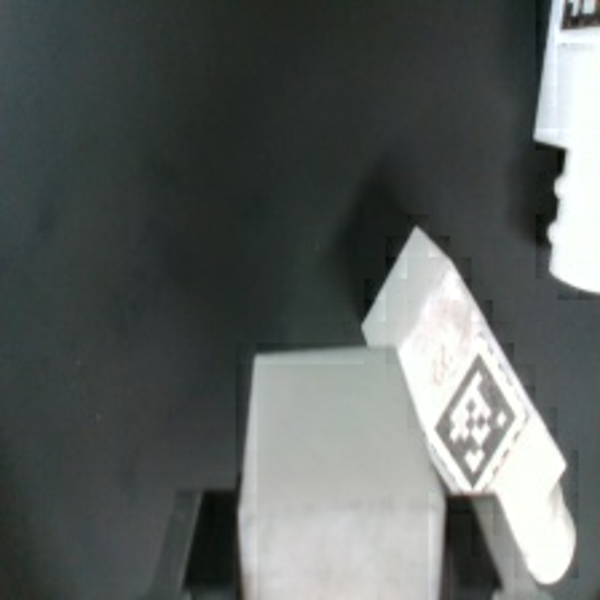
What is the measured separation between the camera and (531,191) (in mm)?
161

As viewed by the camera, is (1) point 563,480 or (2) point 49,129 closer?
(2) point 49,129

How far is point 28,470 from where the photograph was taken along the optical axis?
16.1cm

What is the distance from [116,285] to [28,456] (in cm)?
5.2

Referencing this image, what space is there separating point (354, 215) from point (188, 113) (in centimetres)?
6.2

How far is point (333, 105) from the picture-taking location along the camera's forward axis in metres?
0.150

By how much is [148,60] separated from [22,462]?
3.86 inches

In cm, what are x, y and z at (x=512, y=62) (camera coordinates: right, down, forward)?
(7.5, -4.7, 15.3)

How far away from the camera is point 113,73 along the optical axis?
0.142 metres

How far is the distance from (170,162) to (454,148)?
10.2cm

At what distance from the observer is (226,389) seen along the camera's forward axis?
0.534 feet

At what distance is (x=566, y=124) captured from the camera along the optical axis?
0.461 ft

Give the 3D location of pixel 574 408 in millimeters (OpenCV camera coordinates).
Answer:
(113, 27, 178)

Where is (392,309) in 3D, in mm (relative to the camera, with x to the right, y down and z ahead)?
(31, 3, 148)

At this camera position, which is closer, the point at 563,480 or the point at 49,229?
the point at 49,229

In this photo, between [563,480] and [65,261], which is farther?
[563,480]

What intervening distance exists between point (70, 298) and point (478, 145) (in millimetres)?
151

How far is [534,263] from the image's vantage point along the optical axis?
0.544 feet

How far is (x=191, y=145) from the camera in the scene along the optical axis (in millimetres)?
148

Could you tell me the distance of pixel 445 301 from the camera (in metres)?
0.134

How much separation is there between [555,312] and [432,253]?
6.5 centimetres
